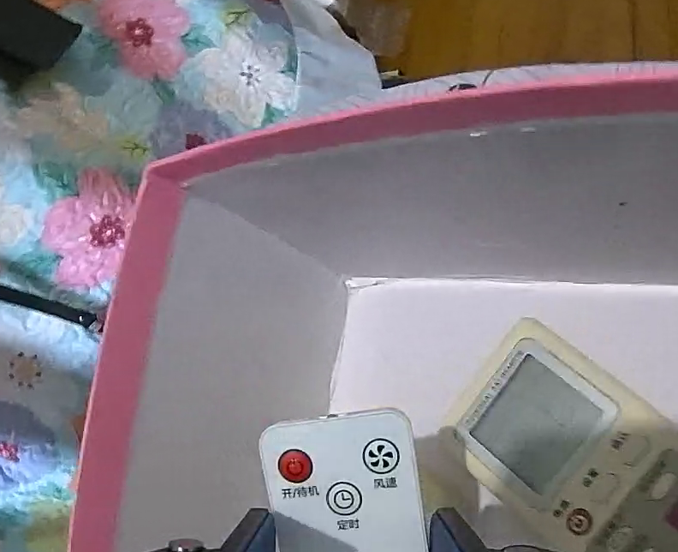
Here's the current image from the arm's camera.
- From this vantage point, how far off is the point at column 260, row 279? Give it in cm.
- 21.6 cm
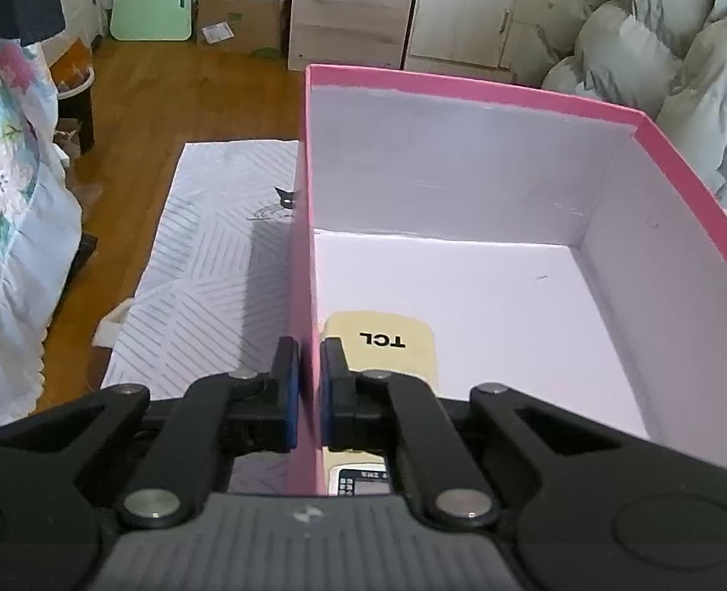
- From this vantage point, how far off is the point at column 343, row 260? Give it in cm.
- 30.3 cm
